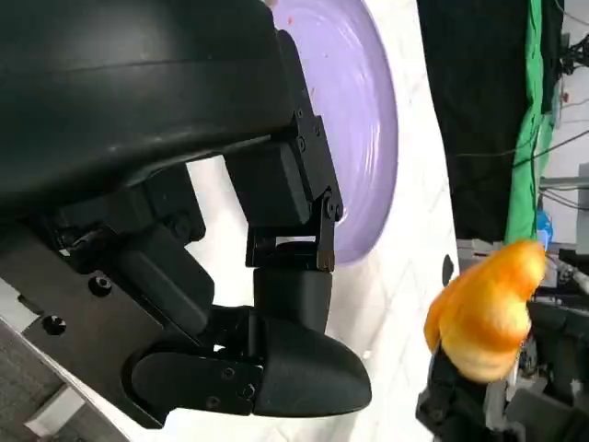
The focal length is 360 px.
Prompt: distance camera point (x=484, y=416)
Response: 22.3 centimeters

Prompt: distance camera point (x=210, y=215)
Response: 20.0 centimeters

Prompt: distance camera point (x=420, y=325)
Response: 52.2 centimeters

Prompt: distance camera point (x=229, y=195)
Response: 21.2 centimeters

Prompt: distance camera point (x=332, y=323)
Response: 31.9 centimeters

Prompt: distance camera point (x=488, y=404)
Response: 22.2 centimeters

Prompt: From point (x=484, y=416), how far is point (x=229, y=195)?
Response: 20.8 centimeters

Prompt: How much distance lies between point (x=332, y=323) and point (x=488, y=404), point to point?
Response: 13.3 centimeters

